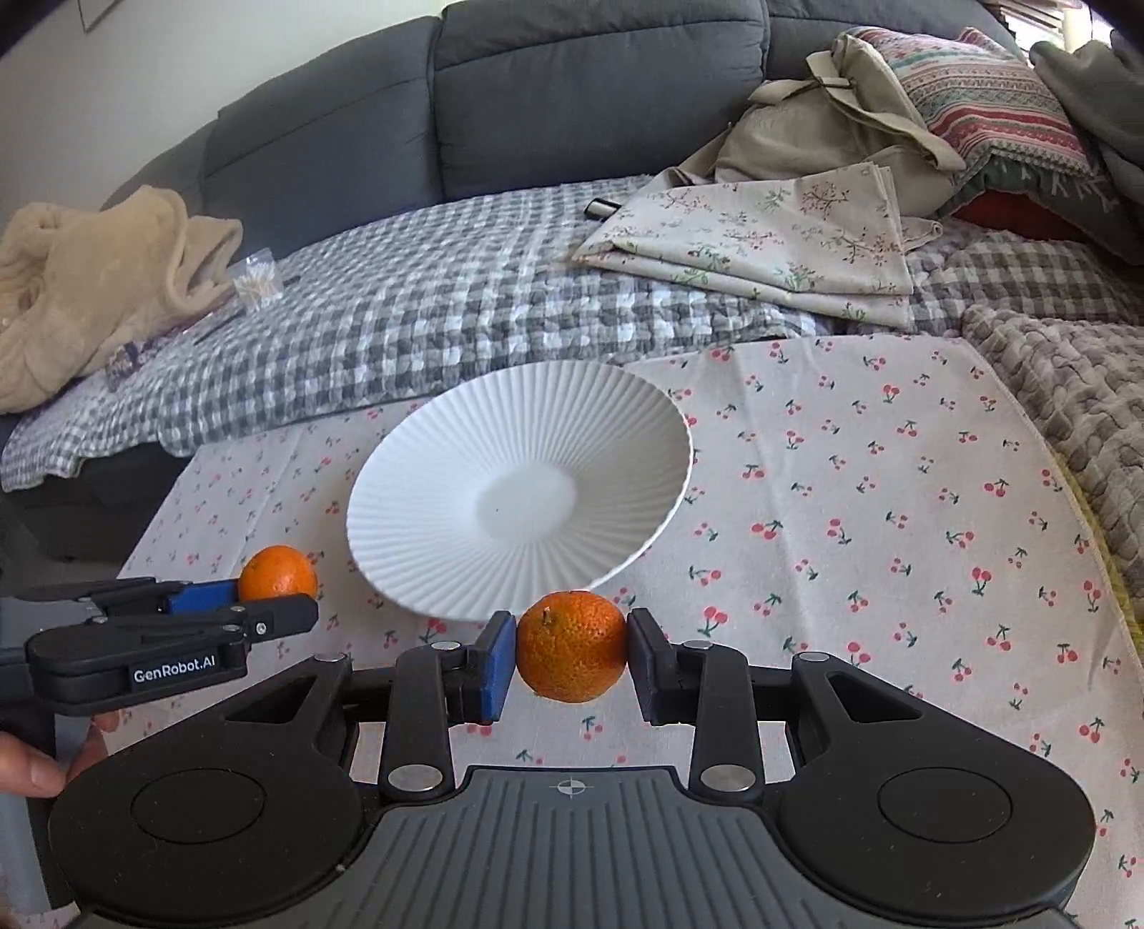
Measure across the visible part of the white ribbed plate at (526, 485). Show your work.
Physical span ≈ 20.9 cm
Opposite edges: (351, 551), (686, 427)
Span in pixels = sqrt((686 - 351)^2 + (551 - 427)^2) = 357 px
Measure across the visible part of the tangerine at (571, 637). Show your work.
Physical span ≈ 2.9 cm
Opposite edges: (571, 591), (571, 702)
Span in pixels = 702 - 591 = 111 px
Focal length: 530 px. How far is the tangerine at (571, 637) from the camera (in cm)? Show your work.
Distance from the camera = focal length * physical span / span in pixels = 530 * 2.9 / 111 = 13.8 cm
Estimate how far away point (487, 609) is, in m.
0.248
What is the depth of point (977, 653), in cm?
20.0
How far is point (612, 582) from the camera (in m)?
0.291
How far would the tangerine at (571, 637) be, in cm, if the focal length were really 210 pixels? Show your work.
Distance from the camera = focal length * physical span / span in pixels = 210 * 2.9 / 111 = 5.5 cm
